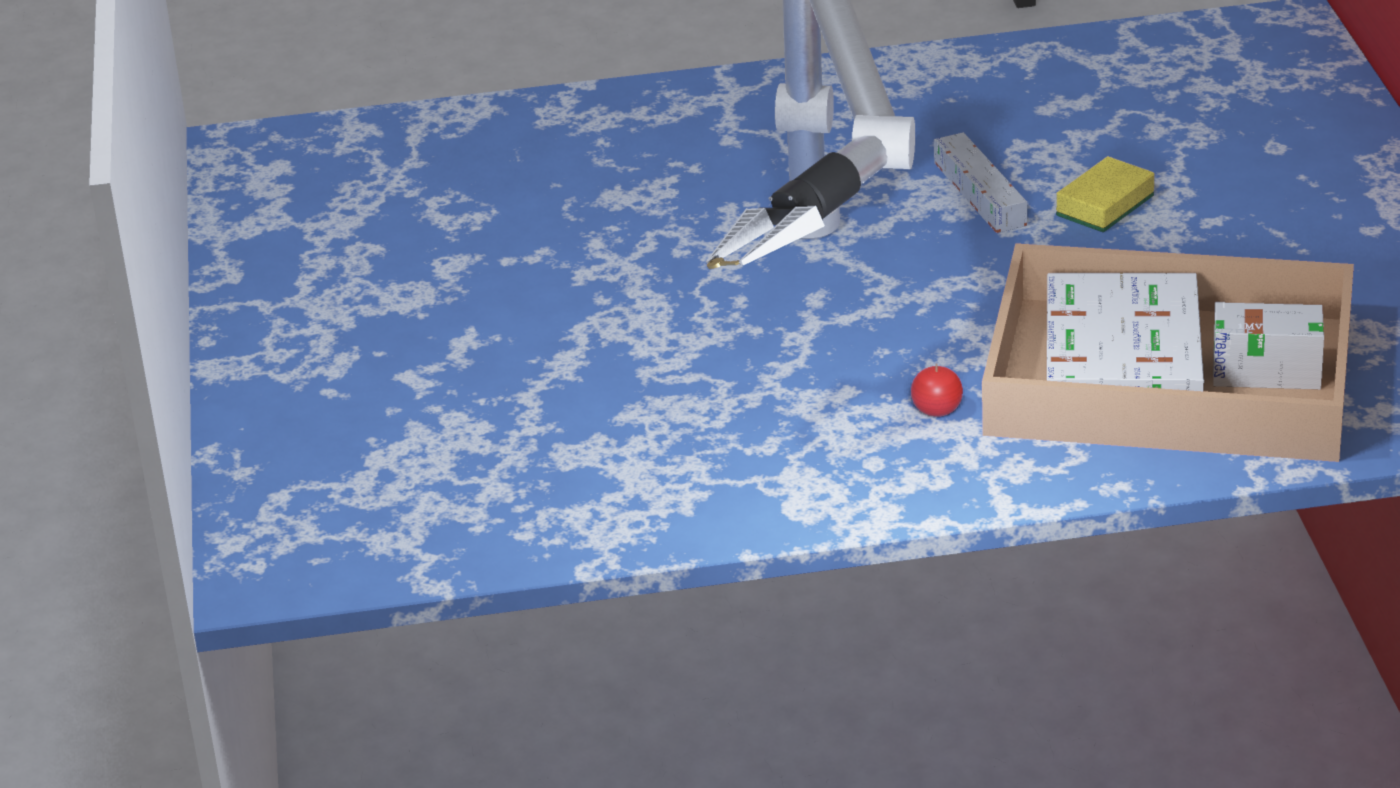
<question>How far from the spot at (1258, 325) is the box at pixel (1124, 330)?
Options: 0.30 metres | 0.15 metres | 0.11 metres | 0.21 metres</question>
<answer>0.15 metres</answer>
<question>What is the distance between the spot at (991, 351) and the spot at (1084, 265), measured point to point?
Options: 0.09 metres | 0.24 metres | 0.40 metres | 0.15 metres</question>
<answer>0.24 metres</answer>
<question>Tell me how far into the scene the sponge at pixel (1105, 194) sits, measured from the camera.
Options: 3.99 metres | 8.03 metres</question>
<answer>3.99 metres</answer>
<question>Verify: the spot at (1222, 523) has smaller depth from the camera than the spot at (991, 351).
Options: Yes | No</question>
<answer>No</answer>
